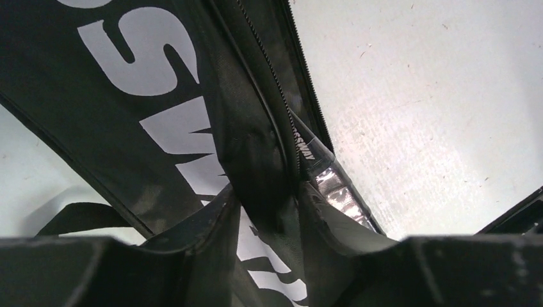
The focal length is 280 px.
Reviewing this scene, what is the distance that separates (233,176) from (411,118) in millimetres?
164

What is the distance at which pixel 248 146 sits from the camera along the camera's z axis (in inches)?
5.05

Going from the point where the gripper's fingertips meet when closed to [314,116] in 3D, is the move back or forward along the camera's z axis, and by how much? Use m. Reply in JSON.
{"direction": "forward", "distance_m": 0.051}

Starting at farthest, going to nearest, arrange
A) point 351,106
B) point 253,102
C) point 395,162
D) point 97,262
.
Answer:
point 395,162 > point 351,106 > point 253,102 > point 97,262

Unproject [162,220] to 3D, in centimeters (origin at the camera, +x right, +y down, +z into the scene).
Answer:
(-7.8, 4.7, 19.5)

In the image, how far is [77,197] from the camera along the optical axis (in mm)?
179

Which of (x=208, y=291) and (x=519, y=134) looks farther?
(x=519, y=134)

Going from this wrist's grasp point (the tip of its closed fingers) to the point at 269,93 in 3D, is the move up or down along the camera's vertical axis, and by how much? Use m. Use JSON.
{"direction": "up", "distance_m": 0.045}

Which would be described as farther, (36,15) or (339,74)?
(339,74)

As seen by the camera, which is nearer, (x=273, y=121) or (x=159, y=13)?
(x=273, y=121)

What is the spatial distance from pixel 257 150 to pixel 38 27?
0.135m

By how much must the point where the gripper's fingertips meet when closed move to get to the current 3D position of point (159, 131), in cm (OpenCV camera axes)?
(-7.1, -3.3, 2.6)

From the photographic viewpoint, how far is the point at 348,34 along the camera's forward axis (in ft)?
0.621

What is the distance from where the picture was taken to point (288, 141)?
0.131 metres

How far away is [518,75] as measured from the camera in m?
0.236

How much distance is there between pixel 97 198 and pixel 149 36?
11.0 centimetres

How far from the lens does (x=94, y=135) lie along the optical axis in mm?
168

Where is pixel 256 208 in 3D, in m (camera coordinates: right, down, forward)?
(-0.008, 0.028, 0.141)

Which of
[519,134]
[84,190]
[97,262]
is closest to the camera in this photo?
[97,262]

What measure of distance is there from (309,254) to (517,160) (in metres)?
0.279

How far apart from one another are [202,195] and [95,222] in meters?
0.070

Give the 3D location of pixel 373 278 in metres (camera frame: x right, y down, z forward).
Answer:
(0.018, 0.022, 0.049)

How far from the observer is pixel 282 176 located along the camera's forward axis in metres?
0.135

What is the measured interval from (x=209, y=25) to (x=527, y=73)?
278 mm

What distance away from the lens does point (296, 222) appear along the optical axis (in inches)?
5.75

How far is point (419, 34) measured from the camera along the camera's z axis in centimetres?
20.2

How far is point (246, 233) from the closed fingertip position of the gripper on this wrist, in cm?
7.5
